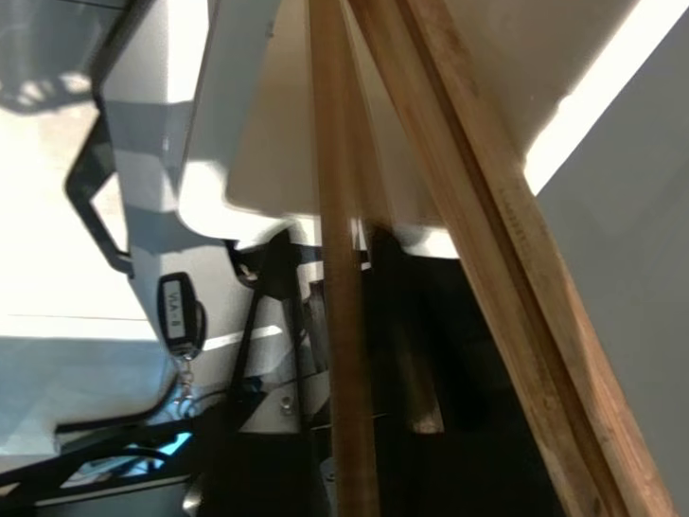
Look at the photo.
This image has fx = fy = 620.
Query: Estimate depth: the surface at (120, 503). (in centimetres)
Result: The surface at (120, 503) sits about 35 cm away.
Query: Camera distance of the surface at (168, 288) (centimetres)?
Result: Its depth is about 42 cm.
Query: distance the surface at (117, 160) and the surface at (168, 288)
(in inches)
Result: They're about 7 in apart.
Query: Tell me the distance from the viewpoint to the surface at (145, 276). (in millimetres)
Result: It's 645 mm away.
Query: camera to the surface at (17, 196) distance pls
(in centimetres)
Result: I'd say 82 cm.
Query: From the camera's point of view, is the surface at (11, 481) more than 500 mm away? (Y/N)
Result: N
